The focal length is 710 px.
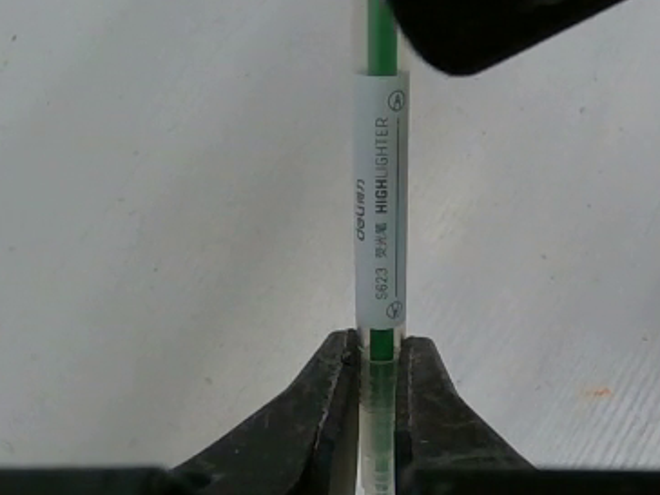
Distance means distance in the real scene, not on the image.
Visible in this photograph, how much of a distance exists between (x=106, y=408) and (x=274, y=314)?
3.29 inches

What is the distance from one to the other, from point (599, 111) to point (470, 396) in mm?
157

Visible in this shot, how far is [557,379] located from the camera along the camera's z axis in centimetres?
30.5

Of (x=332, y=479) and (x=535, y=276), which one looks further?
(x=535, y=276)

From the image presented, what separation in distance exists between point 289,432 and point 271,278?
243mm

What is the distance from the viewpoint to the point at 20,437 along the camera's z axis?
321mm

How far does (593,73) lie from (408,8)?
32.2cm

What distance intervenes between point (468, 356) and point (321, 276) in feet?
0.251

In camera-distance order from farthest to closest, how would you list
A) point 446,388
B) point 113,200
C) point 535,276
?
1. point 113,200
2. point 535,276
3. point 446,388

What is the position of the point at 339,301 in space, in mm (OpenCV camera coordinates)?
(5, 25, 327)

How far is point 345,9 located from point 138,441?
9.32 inches

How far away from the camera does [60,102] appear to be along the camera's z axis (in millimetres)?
376

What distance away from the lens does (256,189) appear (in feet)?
1.148

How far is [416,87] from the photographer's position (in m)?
0.360

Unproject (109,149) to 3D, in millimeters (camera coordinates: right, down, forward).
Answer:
(-107, -48, 364)

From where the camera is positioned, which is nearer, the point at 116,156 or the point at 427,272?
the point at 427,272

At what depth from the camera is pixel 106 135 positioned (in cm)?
36.7

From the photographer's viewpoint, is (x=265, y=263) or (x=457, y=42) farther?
(x=265, y=263)

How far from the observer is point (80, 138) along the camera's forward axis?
0.368m

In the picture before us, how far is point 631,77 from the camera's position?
1.150 feet

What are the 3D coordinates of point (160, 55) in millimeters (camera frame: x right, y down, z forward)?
(-86, -99, 380)

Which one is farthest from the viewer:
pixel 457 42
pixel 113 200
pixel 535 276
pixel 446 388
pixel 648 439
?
pixel 113 200

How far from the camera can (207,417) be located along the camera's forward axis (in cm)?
31.5
